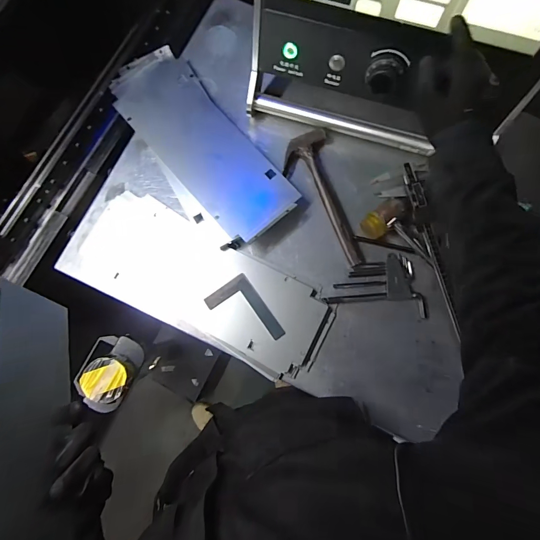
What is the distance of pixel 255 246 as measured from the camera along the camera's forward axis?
639 millimetres

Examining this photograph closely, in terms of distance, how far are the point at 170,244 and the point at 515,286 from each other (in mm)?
516

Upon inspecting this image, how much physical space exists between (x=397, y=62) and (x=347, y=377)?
49.7cm

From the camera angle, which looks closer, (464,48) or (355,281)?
(464,48)

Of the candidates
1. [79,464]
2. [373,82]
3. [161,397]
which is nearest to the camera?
[79,464]

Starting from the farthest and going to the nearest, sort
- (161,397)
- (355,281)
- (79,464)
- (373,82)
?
(161,397) > (355,281) > (373,82) > (79,464)

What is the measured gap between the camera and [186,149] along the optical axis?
25.40 inches

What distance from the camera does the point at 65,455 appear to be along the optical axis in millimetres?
386

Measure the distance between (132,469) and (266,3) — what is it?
137.7cm

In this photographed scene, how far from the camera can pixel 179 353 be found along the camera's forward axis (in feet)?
4.783

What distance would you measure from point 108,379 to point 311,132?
2.033ft

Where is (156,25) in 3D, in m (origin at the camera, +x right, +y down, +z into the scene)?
(-0.237, -0.509, 0.734)

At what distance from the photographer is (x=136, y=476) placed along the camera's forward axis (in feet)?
4.043

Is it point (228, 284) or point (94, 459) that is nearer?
point (94, 459)

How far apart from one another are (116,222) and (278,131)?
1.147ft

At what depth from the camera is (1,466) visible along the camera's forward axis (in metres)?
0.500

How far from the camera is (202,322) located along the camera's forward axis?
60.0 cm

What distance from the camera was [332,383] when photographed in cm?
59.3

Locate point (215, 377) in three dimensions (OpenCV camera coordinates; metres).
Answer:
(-0.232, 0.458, 1.503)

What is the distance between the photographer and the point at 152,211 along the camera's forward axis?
645 mm

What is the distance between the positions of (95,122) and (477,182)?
0.674 m

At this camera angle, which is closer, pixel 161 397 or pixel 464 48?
pixel 464 48

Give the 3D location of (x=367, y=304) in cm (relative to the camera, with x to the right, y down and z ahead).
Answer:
(17.0, 6.0, 61.5)
